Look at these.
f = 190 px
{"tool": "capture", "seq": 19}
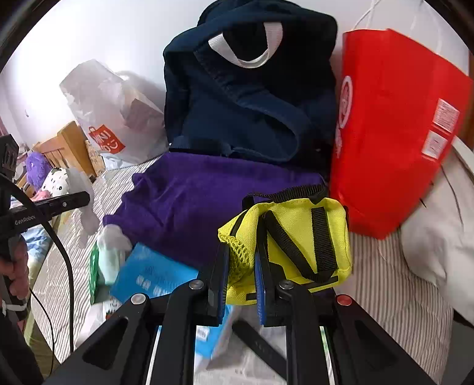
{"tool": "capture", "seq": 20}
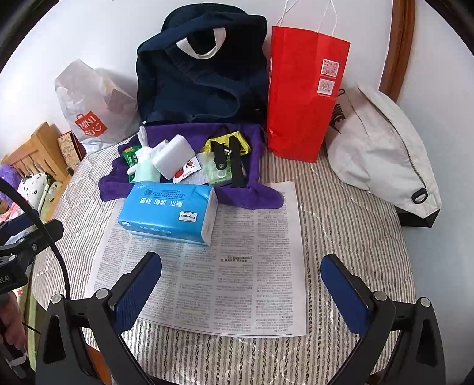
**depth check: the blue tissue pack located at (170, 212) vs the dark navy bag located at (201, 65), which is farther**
the dark navy bag

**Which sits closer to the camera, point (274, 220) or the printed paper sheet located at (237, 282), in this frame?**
the printed paper sheet located at (237, 282)

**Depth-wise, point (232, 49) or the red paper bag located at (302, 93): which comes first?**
the red paper bag located at (302, 93)

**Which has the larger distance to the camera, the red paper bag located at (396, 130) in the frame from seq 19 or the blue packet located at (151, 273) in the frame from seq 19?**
the blue packet

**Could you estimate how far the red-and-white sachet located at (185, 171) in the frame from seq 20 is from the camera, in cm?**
about 36.5 centimetres

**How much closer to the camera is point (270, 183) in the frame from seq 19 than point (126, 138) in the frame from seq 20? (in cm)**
19.1 centimetres

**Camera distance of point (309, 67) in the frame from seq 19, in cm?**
about 25.7 centimetres

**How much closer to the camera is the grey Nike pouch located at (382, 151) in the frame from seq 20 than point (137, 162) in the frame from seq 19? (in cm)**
20.2 centimetres

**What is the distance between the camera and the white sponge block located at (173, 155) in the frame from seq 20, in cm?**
about 34.8 centimetres

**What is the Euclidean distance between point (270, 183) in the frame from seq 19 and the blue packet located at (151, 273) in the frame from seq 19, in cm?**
about 23.5 centimetres

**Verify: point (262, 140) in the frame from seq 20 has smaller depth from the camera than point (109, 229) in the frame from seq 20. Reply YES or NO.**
NO

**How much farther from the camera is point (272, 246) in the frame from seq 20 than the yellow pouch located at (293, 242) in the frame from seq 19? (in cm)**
15.8 centimetres

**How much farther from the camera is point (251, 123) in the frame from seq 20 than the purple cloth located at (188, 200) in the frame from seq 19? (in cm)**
9.8 centimetres

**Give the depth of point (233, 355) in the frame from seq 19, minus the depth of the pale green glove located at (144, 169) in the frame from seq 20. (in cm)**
-19.5 centimetres

